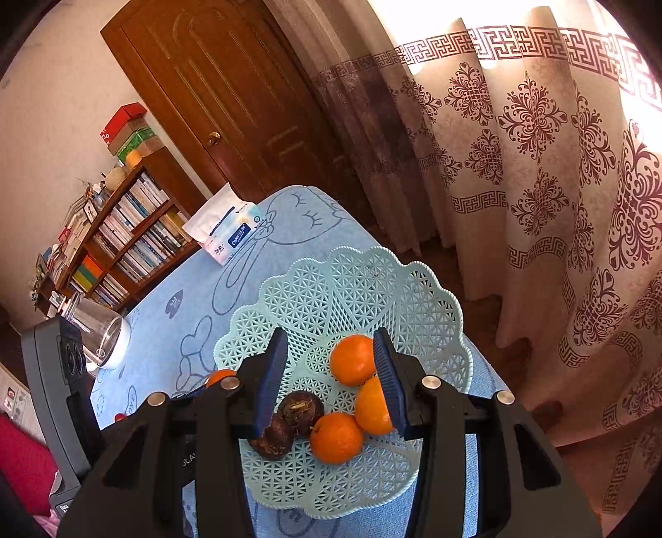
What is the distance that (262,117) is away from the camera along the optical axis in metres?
1.082

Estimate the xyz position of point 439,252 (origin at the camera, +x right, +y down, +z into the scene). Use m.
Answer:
(0.494, -0.083, 1.058)

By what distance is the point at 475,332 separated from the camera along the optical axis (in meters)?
0.747

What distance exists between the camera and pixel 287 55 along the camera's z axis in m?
0.882

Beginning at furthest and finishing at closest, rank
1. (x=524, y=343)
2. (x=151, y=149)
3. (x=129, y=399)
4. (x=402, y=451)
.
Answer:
(x=151, y=149), (x=524, y=343), (x=129, y=399), (x=402, y=451)

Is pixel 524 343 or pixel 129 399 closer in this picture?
pixel 129 399

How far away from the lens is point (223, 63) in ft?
2.793

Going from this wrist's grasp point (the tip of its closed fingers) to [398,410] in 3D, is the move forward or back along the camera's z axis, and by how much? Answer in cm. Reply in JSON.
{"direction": "back", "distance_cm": 6.0}

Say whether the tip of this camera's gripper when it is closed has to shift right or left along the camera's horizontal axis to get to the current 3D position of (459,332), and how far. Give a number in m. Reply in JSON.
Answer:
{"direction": "right", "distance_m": 0.079}

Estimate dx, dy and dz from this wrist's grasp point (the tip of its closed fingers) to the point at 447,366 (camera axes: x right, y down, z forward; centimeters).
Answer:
(7.6, 2.5, 1.3)

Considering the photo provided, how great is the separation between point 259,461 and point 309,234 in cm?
29.6

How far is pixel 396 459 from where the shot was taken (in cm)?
12.2

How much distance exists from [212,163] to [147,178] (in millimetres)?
374

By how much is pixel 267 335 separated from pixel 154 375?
0.913 ft

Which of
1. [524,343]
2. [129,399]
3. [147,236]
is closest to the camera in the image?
[129,399]

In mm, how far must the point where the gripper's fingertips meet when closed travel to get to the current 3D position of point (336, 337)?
112

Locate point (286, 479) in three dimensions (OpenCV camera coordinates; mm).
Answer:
(-30, 151, 136)

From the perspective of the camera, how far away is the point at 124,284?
4.450ft

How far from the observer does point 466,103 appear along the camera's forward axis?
1.291ft

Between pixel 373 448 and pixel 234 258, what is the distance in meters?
0.389

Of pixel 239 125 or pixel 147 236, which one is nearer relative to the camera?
pixel 239 125

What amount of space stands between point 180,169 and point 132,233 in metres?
0.482

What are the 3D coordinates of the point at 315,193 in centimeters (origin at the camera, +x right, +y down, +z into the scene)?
(-2.5, -15.2, 48.5)

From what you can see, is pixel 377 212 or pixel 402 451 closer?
pixel 402 451

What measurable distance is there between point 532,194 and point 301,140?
44.98 inches

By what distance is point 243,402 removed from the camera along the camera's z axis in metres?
0.071

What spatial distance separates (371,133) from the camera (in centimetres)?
79.0
